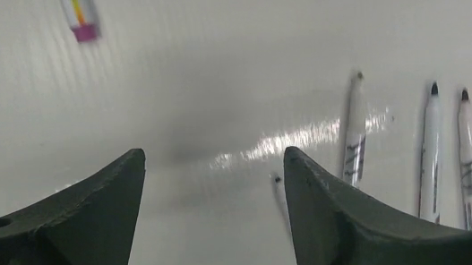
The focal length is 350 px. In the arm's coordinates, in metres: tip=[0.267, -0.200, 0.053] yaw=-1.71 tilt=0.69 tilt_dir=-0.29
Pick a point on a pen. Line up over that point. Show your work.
Pen: at (470, 165)
Where the gripper would land: (208, 134)
Offset right in the picture: about 0.151 m
Offset up in the picture: about -0.022 m
Picture right, in the arm's axes = (cos(yaw), sin(yaw)) = (cos(-1.71), sin(-1.71)) = (-0.139, -0.990)
Picture up, in the arm's axes = (-sin(yaw), cos(yaw)) = (0.990, -0.139)
Move = offset right * picture right + offset up * picture up = 0.151 * (-0.139, -0.990) + (-0.022) * (0.990, -0.139) = (-0.043, -0.146) m
New position = tip + move = (0.267, -0.200) + (-0.043, -0.146) = (0.224, -0.346) m
Distance to move = sqrt((-0.043)^2 + (-0.146)^2) = 0.152 m
Already lined up (within 0.02 m)? 0.152 >= 0.02, so no
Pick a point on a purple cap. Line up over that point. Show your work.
Purple cap: at (86, 34)
Where the gripper would land: (208, 134)
Offset right in the picture: about -0.057 m
Offset up in the picture: about 0.052 m
Picture right, in the arm's axes = (cos(yaw), sin(yaw)) = (cos(-1.71), sin(-1.71)) = (-0.139, -0.990)
Picture up, in the arm's axes = (-sin(yaw), cos(yaw)) = (0.990, -0.139)
Move = offset right * picture right + offset up * picture up = -0.057 * (-0.139, -0.990) + 0.052 * (0.990, -0.139) = (0.059, 0.049) m
New position = tip + move = (0.267, -0.200) + (0.059, 0.049) = (0.326, -0.151) m
Distance to move = sqrt(0.059^2 + 0.049^2) = 0.077 m
Already lined up (within 0.02 m)? 0.077 >= 0.02, so no
